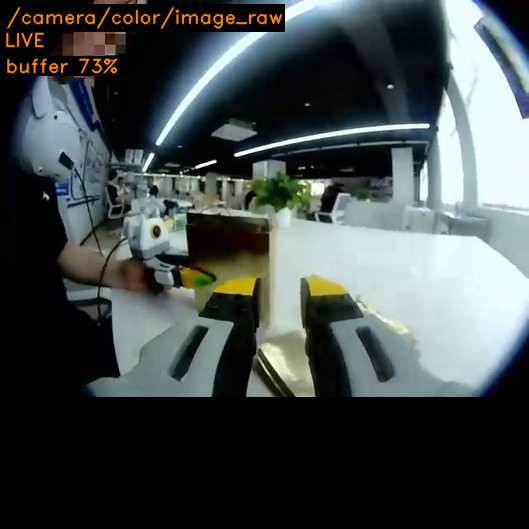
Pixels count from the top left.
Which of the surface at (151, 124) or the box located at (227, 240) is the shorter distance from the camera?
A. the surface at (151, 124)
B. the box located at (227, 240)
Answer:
B.
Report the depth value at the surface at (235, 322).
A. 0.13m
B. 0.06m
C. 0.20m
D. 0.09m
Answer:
B.
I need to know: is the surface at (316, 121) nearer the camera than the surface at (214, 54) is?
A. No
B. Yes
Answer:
A.
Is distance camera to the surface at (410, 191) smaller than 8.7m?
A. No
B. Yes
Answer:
B.
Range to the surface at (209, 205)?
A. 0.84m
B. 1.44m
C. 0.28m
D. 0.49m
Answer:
B.
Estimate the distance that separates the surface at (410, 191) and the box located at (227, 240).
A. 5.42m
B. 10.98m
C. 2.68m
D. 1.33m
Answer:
A.
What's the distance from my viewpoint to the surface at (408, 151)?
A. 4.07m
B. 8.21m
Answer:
A.
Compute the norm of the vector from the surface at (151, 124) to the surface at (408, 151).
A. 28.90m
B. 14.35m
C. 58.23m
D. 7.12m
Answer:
D.
